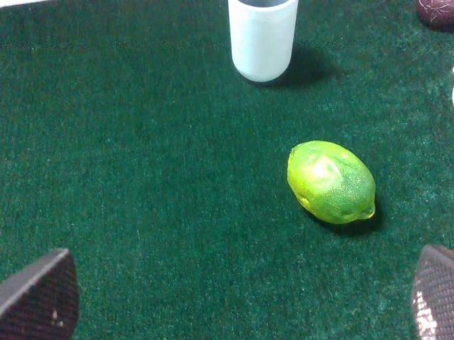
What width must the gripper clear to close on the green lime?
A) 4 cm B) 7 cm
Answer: B
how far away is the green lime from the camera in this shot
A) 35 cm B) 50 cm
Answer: A
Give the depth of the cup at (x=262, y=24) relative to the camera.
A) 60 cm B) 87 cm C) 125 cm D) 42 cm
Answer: D
